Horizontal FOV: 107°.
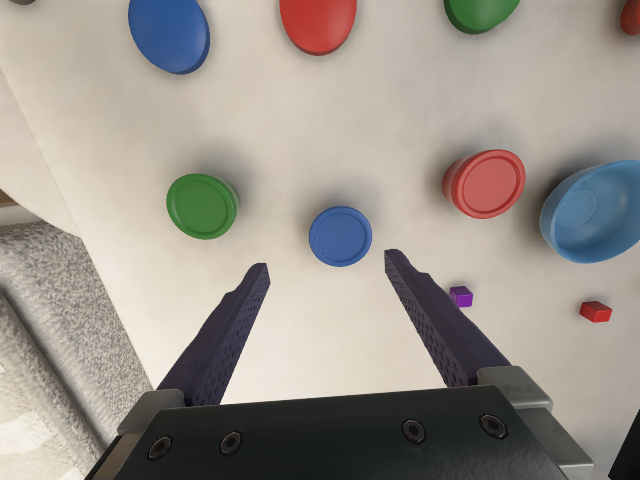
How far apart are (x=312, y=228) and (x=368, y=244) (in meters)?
0.054

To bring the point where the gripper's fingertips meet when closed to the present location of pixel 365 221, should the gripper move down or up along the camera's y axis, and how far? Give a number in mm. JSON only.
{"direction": "up", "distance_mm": 35}

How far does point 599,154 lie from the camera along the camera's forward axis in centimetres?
23.1

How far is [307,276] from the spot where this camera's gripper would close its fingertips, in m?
0.110

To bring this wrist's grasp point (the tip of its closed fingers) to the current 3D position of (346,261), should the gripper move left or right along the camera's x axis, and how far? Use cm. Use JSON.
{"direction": "right", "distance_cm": 2.1}

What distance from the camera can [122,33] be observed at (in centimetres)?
19.6

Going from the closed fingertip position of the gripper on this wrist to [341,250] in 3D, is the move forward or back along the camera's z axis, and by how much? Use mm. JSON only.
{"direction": "forward", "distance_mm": 56}

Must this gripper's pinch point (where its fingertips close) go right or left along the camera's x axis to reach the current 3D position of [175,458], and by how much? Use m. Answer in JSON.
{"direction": "left", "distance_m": 0.033}

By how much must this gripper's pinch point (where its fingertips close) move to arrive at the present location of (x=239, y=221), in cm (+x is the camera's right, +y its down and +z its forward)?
(-8.9, -3.8, 8.3)

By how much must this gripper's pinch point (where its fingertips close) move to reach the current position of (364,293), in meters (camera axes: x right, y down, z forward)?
(0.048, 0.044, 0.114)

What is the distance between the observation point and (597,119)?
220 mm

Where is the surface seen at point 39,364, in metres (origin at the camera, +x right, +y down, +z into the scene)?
(-0.609, 0.270, 0.518)

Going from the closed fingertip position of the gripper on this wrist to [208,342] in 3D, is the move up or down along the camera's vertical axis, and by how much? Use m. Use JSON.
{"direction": "down", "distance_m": 0.021}

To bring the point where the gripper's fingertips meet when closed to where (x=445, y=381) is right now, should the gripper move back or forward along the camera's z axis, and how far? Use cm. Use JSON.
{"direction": "back", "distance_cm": 8.5}

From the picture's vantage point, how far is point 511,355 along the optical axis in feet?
1.032

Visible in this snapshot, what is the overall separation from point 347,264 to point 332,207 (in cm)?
5.6

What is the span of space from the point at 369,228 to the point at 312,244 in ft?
0.176

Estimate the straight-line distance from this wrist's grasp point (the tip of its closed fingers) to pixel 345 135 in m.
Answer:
0.131

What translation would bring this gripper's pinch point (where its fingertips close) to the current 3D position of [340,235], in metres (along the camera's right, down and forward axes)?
(0.015, -0.023, 0.051)

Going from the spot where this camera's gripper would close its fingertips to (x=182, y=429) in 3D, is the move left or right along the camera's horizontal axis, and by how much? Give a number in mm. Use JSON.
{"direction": "left", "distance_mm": 35}
